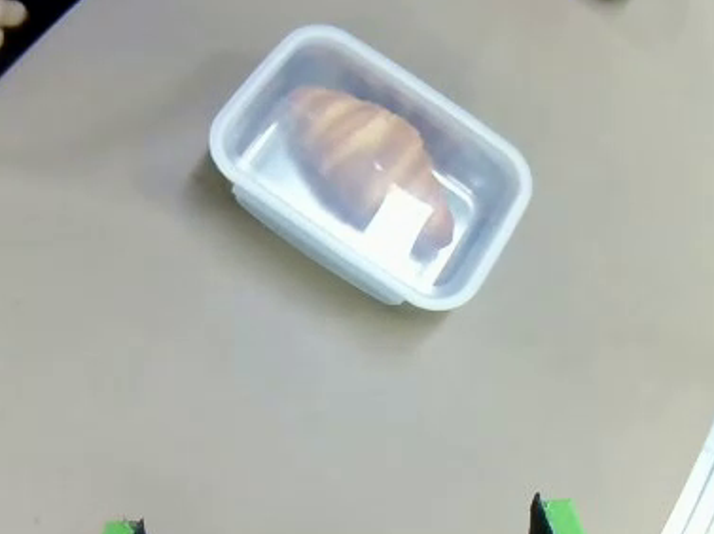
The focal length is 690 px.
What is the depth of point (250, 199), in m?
0.415
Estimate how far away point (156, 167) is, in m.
0.455
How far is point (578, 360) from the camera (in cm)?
48.1
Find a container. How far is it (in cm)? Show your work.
Pixel: (345, 154)
Edge pixels: (242, 85), (497, 258)
Apparent span = sqrt((497 - 242)**2 + (258 - 85)**2) = 308 px
Real span ~ 19.7 cm
Distance from the camera = focal length * real span / apparent span = 690 * 19.7 / 308 = 44.1 cm
